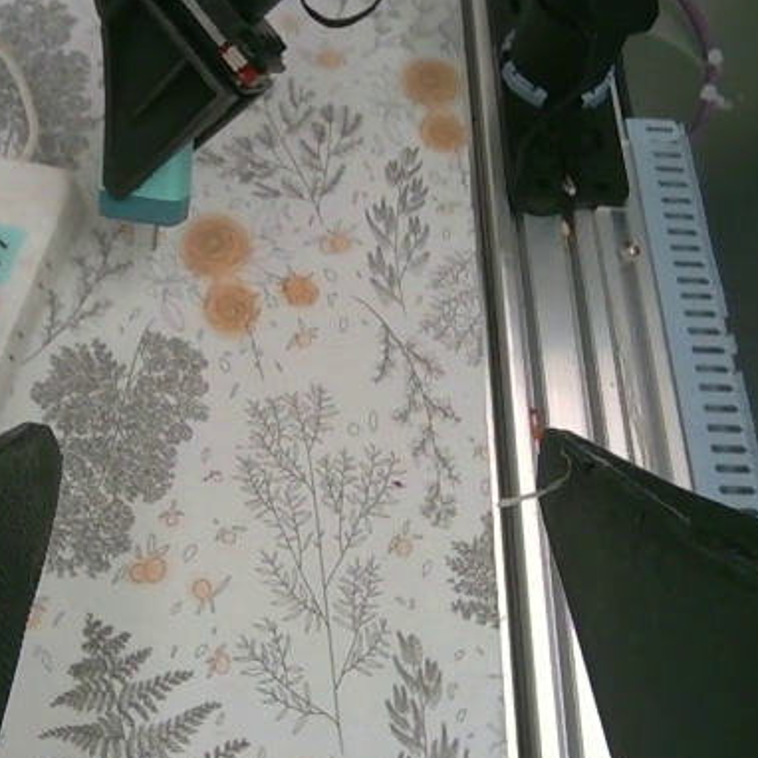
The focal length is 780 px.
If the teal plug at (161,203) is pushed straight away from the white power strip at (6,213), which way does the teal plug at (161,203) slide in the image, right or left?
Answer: right
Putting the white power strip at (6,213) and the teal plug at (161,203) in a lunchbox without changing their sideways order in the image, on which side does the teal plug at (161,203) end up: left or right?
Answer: right
